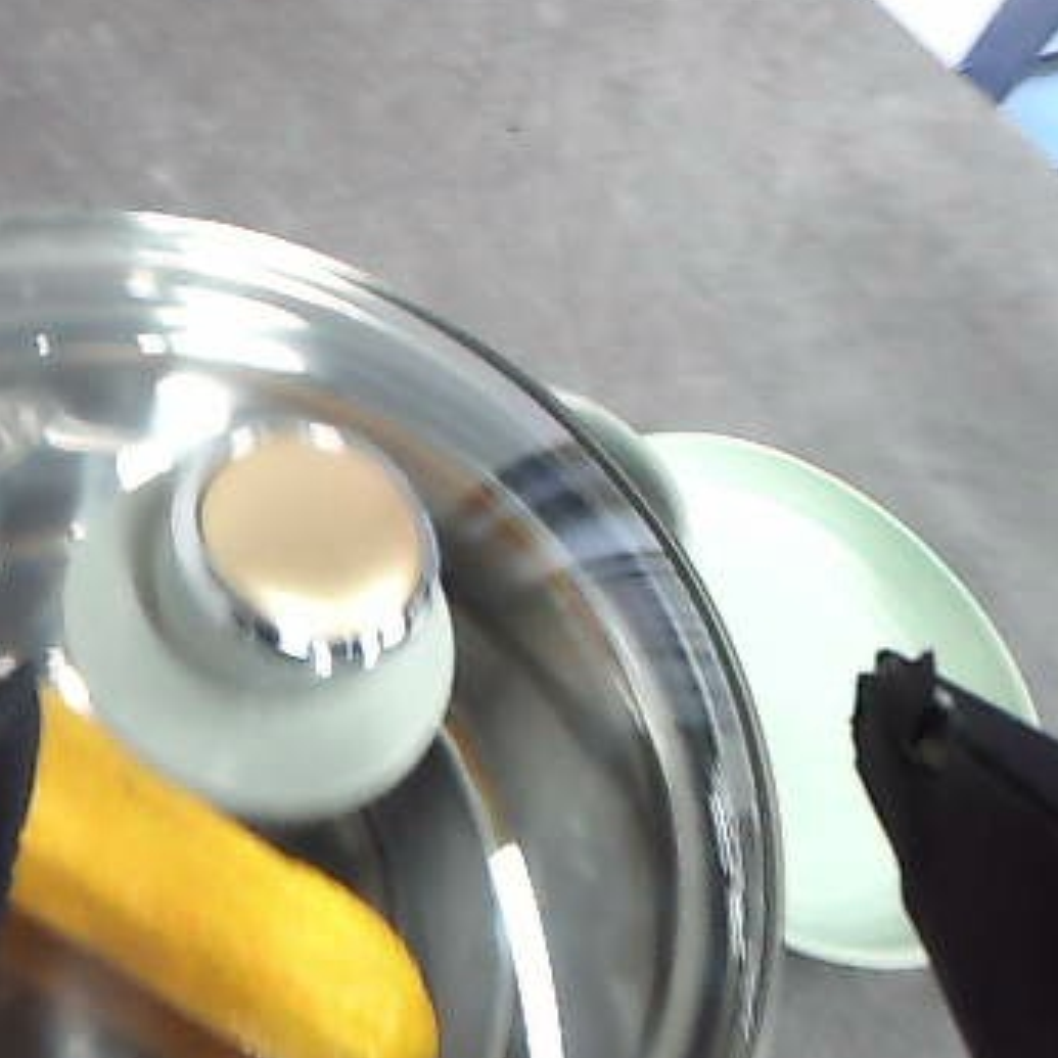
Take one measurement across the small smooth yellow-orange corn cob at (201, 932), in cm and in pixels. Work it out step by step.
Physical span ~ 3.6 cm
Opposite edges: (157, 998), (264, 840)
Span in pixels = sqrt((264 - 157)**2 + (998 - 840)**2) = 191 px
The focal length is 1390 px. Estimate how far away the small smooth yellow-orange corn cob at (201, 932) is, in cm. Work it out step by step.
Distance = focal length * physical span / span in pixels = 1390 * 3.6 / 191 = 26.2 cm
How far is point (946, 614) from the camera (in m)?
0.54
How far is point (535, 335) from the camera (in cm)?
58.3
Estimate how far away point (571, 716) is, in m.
0.34
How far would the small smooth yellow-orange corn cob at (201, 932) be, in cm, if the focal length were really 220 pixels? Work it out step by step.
Distance = focal length * physical span / span in pixels = 220 * 3.6 / 191 = 4.1 cm
